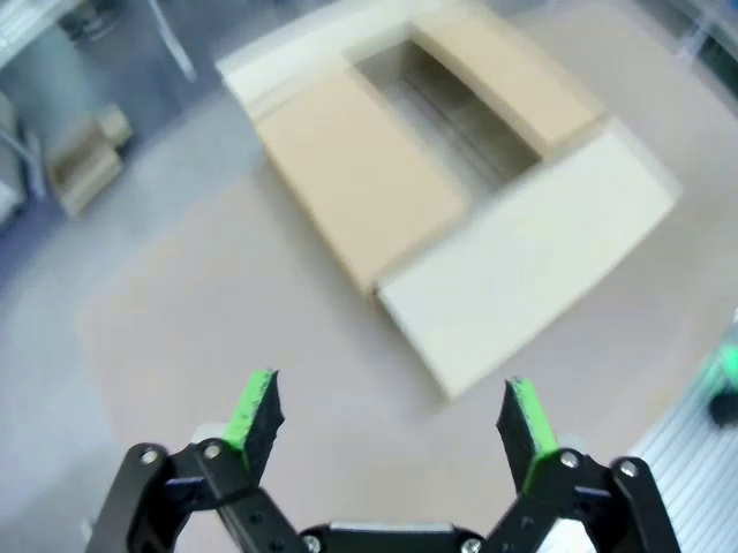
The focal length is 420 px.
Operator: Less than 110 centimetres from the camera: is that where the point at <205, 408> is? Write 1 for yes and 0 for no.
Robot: 1
